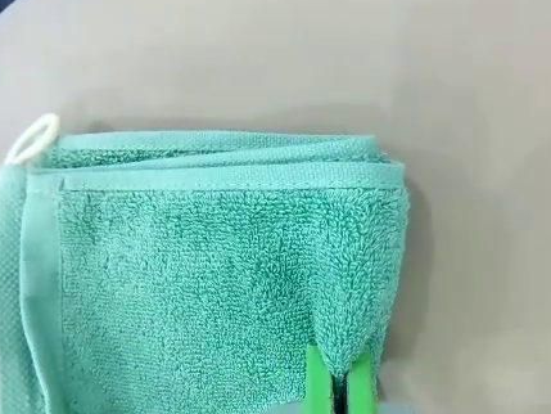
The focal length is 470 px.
**what is distance of point 138,211 to the camera**
15.6 cm

**Can you tell how far point 81,21 is from the camera?**
20.4 cm

**What's the depth to point 181,260?**
15.1 cm

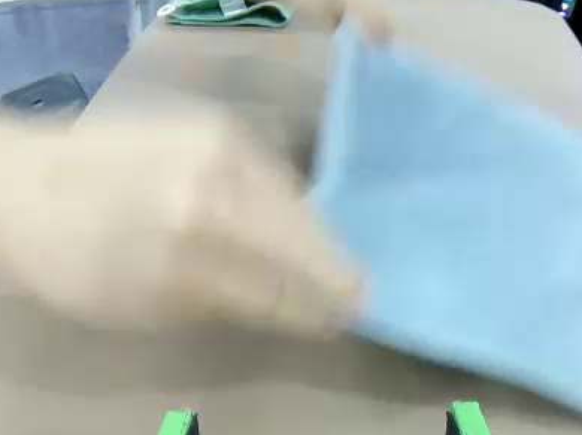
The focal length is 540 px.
**what is distance of point 482,24 to the camera**
71.3 cm

**Can you tell how far point 66,222 is from the camera?**
17.0 cm

**What's the depth to point 78,280?**
17.2 cm

